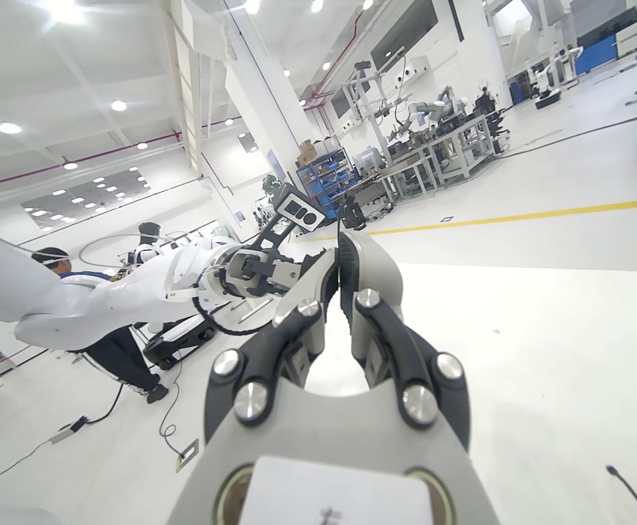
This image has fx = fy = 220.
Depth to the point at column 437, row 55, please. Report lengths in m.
Its depth is about 5.27 m.

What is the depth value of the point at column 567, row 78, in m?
The camera is 4.70 m from the point at column 567, row 78.

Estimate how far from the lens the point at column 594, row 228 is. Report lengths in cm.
Depth: 138 cm.

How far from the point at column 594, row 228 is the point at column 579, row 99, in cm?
Best guess: 506 cm.

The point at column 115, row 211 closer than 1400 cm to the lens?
Yes

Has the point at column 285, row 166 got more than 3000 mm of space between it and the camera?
Yes

